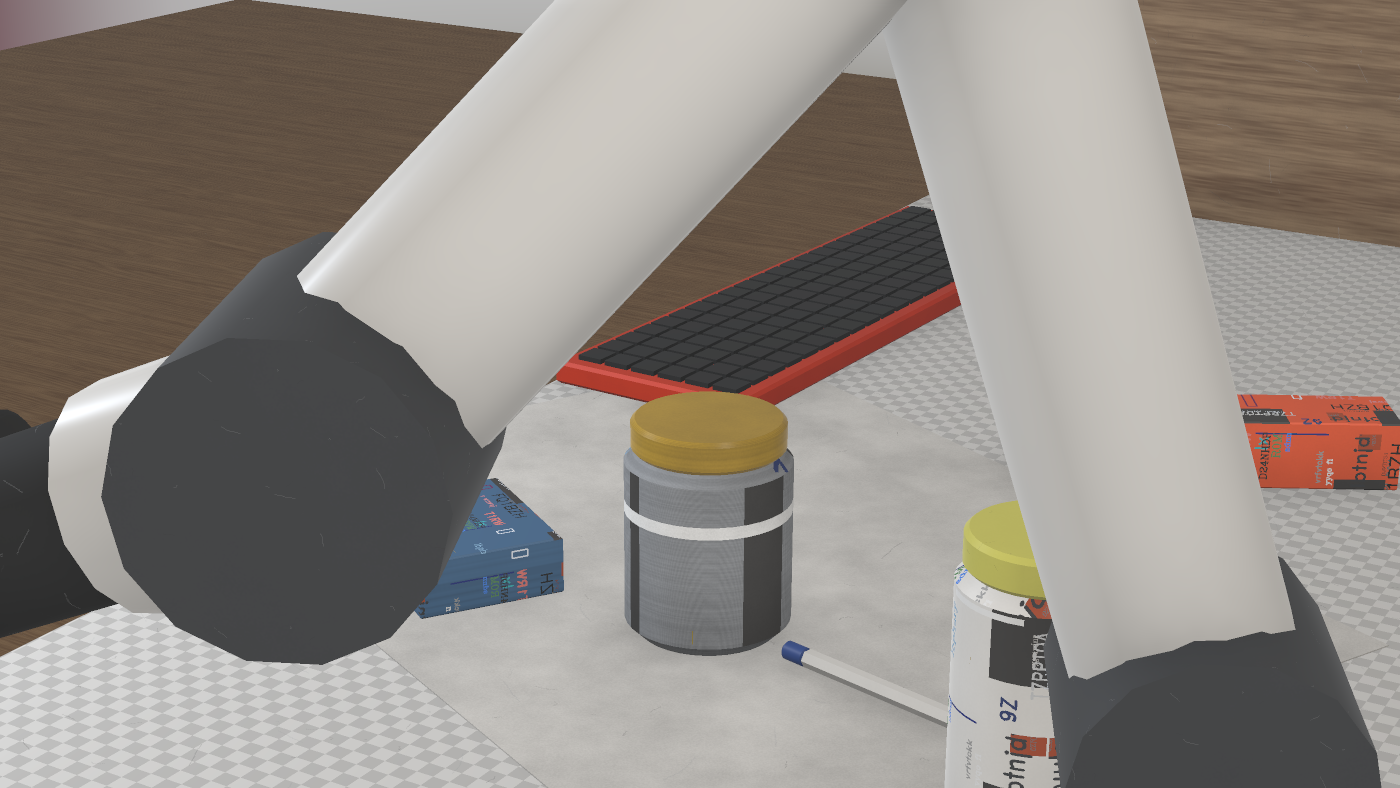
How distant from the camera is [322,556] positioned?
601 mm

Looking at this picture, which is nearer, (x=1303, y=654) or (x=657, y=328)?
(x=1303, y=654)

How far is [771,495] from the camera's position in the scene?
990 millimetres

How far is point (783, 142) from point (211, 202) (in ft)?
4.514

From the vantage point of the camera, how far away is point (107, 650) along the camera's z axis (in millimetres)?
1013

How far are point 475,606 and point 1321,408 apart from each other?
1.542ft

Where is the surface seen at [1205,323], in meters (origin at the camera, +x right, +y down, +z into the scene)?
(0.146, -0.020, 0.657)

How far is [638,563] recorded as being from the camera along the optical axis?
3.298ft

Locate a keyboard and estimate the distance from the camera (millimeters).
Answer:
(785,319), 1415 millimeters

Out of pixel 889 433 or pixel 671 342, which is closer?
pixel 889 433

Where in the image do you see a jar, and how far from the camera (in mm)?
(708, 523), 982 mm

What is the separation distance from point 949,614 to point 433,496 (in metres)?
0.500

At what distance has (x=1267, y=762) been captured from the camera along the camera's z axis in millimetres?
665

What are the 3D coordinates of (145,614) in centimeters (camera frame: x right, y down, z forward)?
(-25.6, 10.2, 104.9)

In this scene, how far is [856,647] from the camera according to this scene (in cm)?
101.8

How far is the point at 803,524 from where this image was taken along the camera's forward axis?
45.32 inches

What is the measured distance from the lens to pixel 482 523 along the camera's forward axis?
3.538 ft

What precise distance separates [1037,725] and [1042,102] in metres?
0.269

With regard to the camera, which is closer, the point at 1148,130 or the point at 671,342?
the point at 1148,130
